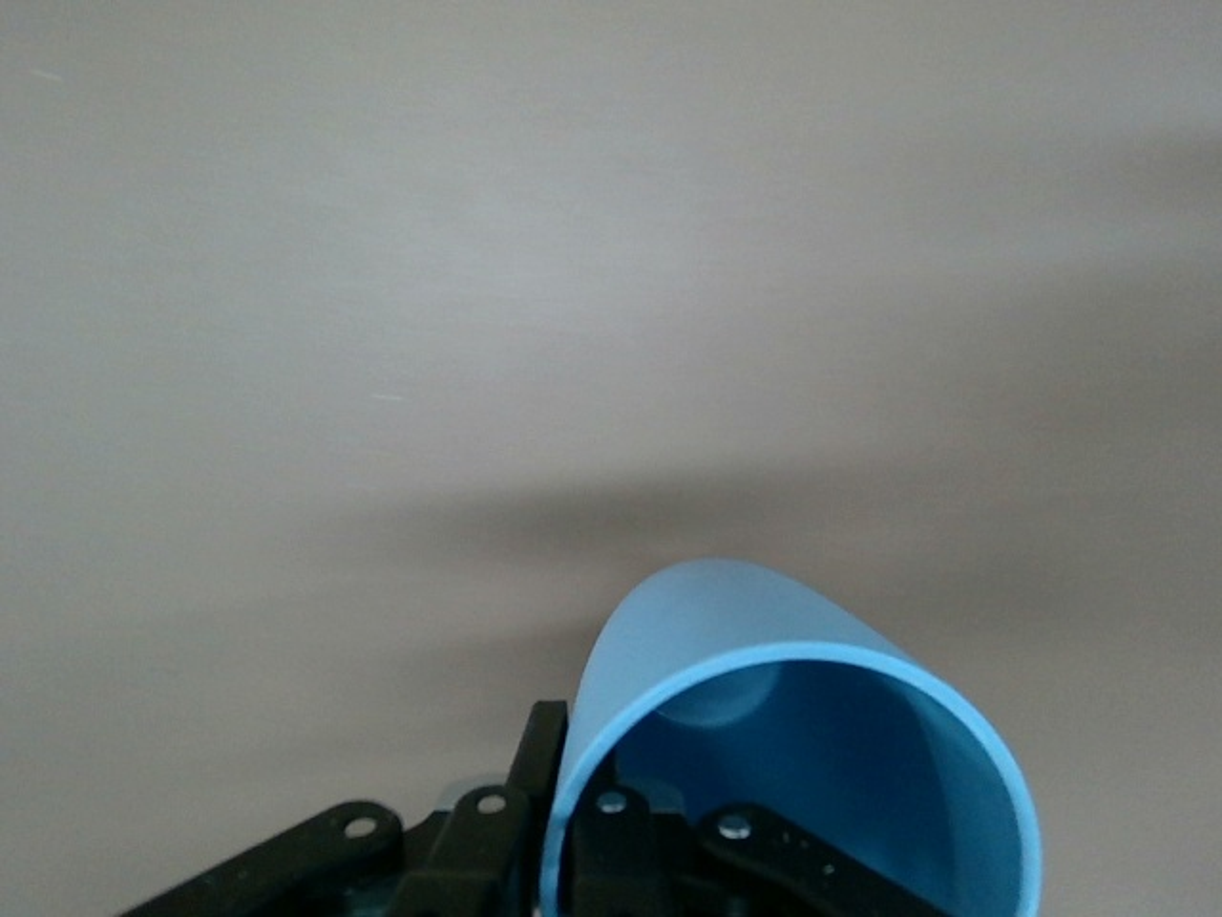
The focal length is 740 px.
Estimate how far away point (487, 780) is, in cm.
34.0
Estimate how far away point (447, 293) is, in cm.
30.9
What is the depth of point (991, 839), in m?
0.12
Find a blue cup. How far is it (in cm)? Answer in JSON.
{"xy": [732, 688], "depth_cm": 22.9}
